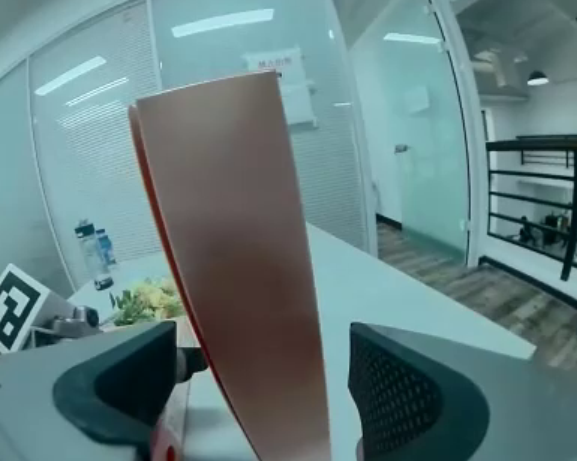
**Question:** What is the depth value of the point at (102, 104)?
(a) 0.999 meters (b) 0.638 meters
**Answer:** a

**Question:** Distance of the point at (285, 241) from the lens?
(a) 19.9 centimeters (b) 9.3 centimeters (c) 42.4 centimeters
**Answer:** b

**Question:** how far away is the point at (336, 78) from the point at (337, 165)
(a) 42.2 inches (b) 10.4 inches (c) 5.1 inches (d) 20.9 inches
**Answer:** d

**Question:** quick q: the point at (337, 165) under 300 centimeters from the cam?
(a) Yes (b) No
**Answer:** a

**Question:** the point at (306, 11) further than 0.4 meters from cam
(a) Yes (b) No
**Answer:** a

